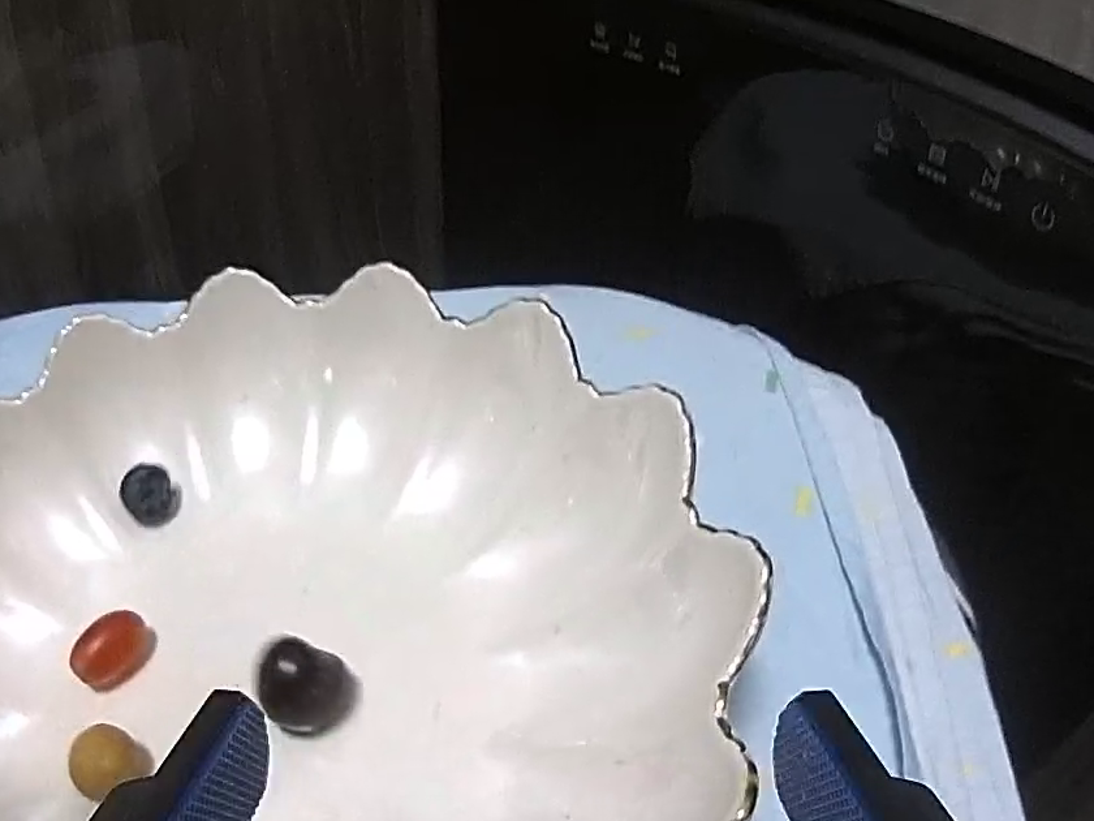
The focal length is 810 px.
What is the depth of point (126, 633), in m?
0.24
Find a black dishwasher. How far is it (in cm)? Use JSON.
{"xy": [1092, 335], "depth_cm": 27.2}
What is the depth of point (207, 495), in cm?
28.7
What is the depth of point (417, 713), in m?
0.23
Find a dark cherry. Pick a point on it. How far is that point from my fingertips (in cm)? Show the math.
Where the fingertips would meet: at (518, 703), depth ≈ 12.9 cm
Dark cherry: at (302, 687), depth ≈ 21.9 cm
Ahead = object depth − fingertip depth = 21.9 − 12.9 = 9.0 cm
Right of the fingertips ≈ -6.1 cm
Down from the fingertips ≈ 2.2 cm
Total distance = √(ahead² + right² + down²) = √(9.0² + (-6.1)² + 2.2²) = 11.1 cm
